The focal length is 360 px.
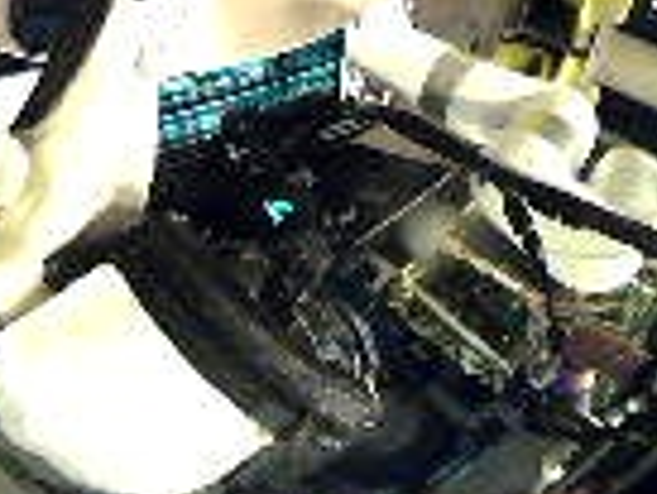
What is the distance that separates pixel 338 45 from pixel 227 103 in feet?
0.557

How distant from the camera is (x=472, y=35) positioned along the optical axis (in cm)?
207.8

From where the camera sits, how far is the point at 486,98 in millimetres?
388

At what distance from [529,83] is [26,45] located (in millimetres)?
473

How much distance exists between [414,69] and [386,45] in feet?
0.186

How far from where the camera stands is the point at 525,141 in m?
0.354

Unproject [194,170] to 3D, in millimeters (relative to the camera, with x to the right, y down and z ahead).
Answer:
(-166, -86, 461)

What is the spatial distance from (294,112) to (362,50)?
0.415 ft

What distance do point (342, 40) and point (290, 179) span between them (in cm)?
20.3

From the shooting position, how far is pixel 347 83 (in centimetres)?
51.1

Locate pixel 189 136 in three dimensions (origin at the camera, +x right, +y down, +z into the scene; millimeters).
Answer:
(-161, -117, 416)

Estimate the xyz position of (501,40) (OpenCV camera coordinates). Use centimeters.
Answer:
(136.1, -129.1, 243.8)

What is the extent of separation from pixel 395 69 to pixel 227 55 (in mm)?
243

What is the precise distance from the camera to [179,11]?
228 millimetres

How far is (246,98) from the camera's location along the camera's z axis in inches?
16.58

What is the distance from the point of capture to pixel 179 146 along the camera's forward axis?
0.419m

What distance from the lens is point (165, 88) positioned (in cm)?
34.5

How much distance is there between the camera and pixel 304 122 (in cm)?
52.1
